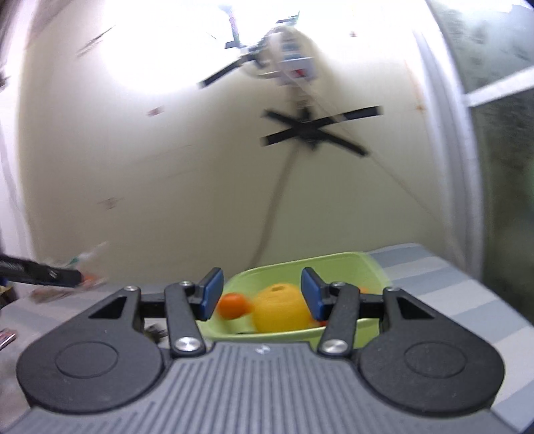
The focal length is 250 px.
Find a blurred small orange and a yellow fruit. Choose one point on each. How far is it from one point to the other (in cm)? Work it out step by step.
Blurred small orange: at (234, 305), depth ≈ 23.2 cm
Yellow fruit: at (280, 310), depth ≈ 21.1 cm
Gap in the image plane ≈ 4.4 cm
Depth gap = 23.2 − 21.1 = 2.1 cm
Straight-line distance = √(gap in the image plane² + depth gap²) = √(4.4² + 2.1²) = 4.9 cm
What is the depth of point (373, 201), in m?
0.442
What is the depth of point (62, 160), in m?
0.574
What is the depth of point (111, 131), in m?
0.522
